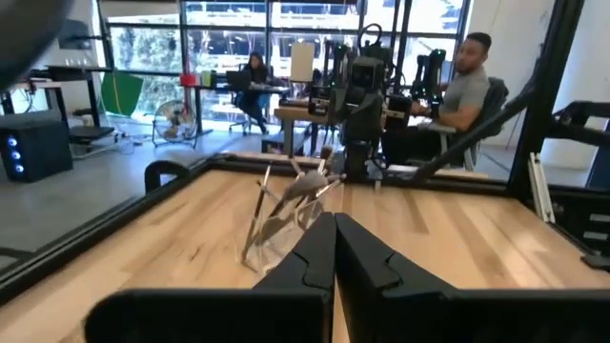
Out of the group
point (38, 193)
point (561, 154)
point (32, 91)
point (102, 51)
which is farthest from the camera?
point (102, 51)

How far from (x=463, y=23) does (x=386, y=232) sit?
4.132m

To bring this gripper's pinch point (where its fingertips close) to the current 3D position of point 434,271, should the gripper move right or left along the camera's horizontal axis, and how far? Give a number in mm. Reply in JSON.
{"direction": "right", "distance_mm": 166}

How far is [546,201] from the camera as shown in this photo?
0.614 metres

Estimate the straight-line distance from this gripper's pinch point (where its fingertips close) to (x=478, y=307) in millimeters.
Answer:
74

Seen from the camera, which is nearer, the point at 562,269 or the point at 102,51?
the point at 562,269

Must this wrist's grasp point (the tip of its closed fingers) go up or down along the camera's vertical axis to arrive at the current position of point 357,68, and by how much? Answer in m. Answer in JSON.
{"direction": "up", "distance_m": 0.211}

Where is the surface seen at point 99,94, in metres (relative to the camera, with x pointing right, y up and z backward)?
(-2.963, 1.146, -4.361)

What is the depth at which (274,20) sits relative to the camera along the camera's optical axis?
403.0 centimetres

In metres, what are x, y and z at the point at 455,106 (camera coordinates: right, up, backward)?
(0.997, 0.465, -2.071)

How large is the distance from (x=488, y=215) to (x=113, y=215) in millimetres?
689

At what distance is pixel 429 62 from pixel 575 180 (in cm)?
223.1

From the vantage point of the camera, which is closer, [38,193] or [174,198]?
[174,198]

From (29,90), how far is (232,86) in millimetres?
2093

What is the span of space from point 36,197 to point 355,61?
3.162m

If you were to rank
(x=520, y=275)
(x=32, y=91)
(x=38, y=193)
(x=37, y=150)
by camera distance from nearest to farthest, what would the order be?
(x=520, y=275) → (x=38, y=193) → (x=37, y=150) → (x=32, y=91)

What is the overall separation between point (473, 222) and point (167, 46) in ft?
15.722

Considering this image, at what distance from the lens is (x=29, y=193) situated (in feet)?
8.703

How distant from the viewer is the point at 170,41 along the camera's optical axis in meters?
4.307

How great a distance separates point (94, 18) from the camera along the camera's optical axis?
4068 mm

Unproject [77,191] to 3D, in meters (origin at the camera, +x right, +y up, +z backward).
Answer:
(-2.070, -0.144, -2.755)

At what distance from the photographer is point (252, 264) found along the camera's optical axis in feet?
1.405

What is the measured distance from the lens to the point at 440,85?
2279mm

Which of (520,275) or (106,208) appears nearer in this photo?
(520,275)

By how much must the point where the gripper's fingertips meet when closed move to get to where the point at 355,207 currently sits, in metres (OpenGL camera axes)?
(0.088, -0.046, -0.517)

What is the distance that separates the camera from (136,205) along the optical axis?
556 millimetres

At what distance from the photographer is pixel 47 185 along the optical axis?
2849 millimetres
